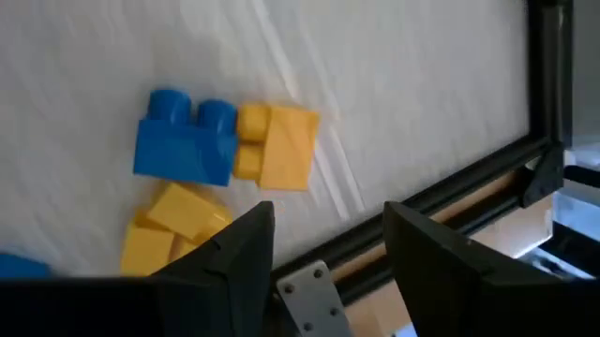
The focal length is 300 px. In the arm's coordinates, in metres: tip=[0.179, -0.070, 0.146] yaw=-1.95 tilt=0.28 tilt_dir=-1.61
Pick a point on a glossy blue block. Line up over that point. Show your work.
Glossy blue block: pixel (186, 149)
Spot straight below the gripper: (269, 150)
Gap right in the image ≈ -0.059 m
Gap up in the image ≈ 0.005 m
Image right, in the arm's axes = (cos(yaw), sin(yaw)) = (cos(-1.95), sin(-1.95)) = (-0.370, -0.929)
Image up, in the arm's axes = (-sin(yaw), cos(yaw)) = (0.929, -0.370)
Move = gap right · image right + gap up · image up = -0.059 · (-0.370, -0.929) + 0.005 · (0.929, -0.370) = (0.026, 0.053) m
Target = tip + move = (0.179, -0.070) + (0.026, 0.053) = (0.205, -0.017) m
Distance to move = √(0.026² + 0.053²) = 0.059 m
Lined up before the move (within 0.02 m)? 0.059 ≥ 0.02, so no
